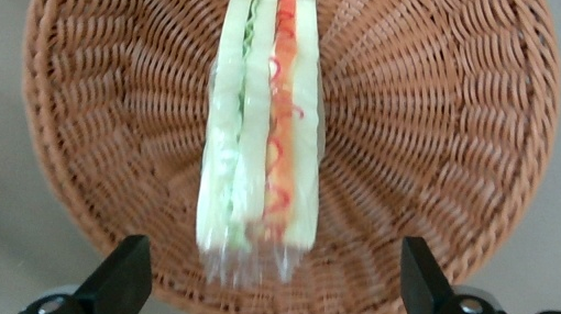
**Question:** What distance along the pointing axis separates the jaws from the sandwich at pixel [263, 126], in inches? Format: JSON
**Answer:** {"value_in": 1.3}

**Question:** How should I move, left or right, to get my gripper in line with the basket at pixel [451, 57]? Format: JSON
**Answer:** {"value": "right"}

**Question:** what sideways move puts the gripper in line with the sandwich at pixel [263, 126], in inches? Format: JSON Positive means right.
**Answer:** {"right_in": -0.3}

